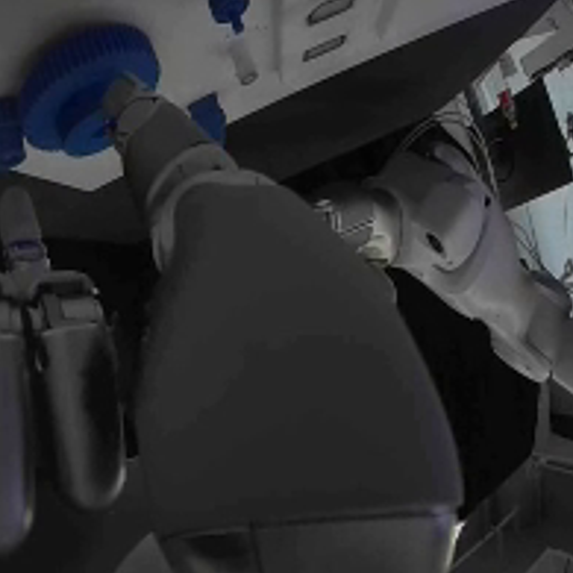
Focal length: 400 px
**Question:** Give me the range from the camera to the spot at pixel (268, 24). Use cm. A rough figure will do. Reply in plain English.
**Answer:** The spot at pixel (268, 24) has a depth from the camera of 18 cm.

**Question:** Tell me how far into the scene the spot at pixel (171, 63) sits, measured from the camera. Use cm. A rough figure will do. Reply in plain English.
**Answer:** The image puts the spot at pixel (171, 63) at a depth of 17 cm.

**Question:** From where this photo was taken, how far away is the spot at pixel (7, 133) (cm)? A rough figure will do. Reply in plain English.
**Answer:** The z-distance from the camera to the spot at pixel (7, 133) is 13 cm.

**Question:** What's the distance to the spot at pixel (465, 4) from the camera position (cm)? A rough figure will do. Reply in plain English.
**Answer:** The distance between the lens and the spot at pixel (465, 4) is 25 cm.

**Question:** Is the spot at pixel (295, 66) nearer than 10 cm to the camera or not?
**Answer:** No

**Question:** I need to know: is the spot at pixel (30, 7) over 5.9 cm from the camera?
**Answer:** Yes

